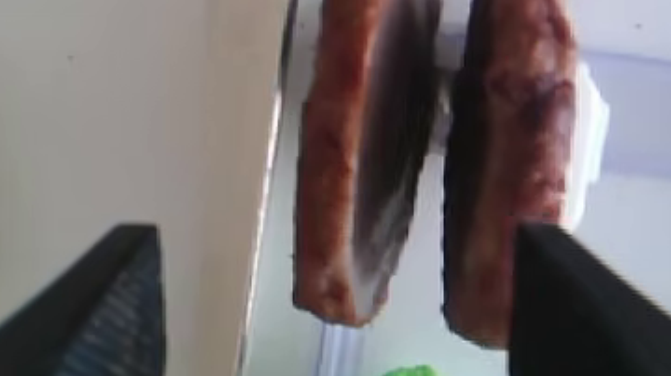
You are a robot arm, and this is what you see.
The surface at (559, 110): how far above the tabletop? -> 9.5cm
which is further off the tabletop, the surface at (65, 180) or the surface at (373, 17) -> The surface at (373, 17)
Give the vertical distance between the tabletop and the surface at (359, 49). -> 8.5cm
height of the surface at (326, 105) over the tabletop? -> 8.7cm
